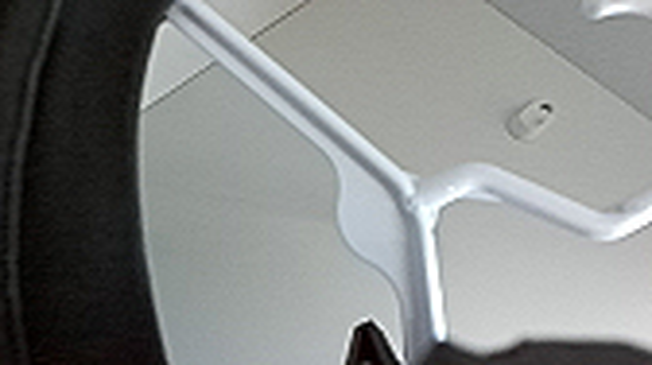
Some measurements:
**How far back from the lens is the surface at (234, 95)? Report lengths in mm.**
The surface at (234, 95) appears at a camera distance of 264 millimeters.

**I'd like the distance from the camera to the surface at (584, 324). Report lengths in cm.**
The surface at (584, 324) lies at roughly 22.5 centimeters from the camera.

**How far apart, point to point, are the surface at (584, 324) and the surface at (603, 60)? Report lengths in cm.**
Measured point to point, the surface at (584, 324) and the surface at (603, 60) are 19.8 centimeters apart.

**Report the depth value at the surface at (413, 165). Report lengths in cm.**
From the lens, the surface at (413, 165) is about 25.2 centimeters away.

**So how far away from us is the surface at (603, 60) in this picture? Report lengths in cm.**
Seen from the camera, the surface at (603, 60) lies at a depth of 26.6 centimeters.

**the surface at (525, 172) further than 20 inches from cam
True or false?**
false

